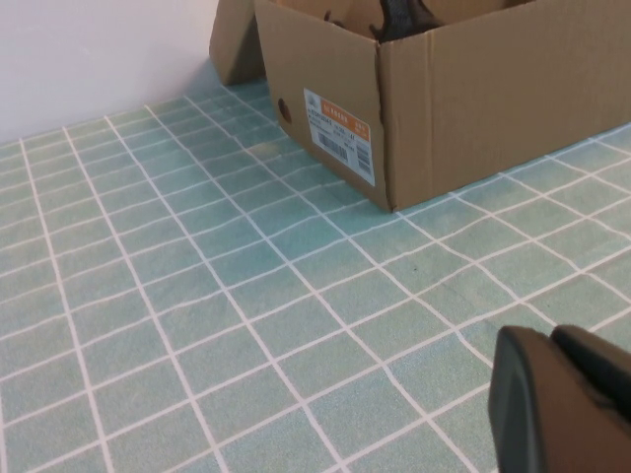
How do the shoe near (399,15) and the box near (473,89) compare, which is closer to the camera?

the box

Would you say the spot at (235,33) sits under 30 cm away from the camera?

no

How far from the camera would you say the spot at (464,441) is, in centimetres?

roughly 27 cm

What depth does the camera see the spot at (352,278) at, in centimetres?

roughly 38 cm

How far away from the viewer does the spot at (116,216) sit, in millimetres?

roughly 500 mm

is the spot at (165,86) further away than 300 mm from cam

yes

